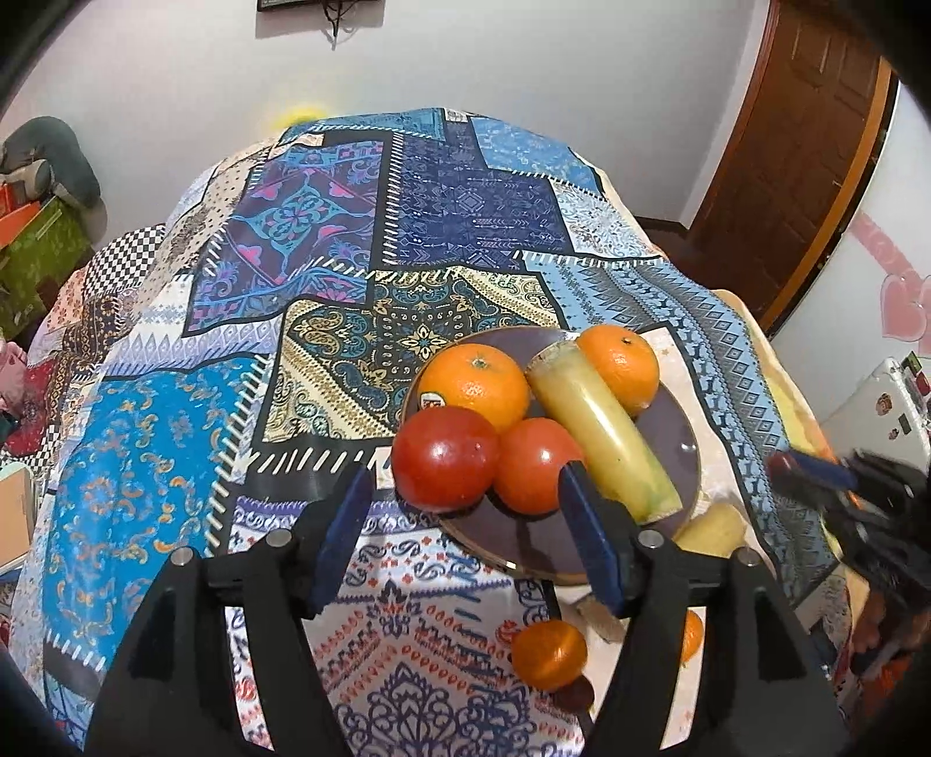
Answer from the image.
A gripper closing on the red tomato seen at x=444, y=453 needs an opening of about 4.4 centimetres.
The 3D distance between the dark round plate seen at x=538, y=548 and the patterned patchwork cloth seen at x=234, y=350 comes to 25.5 centimetres.
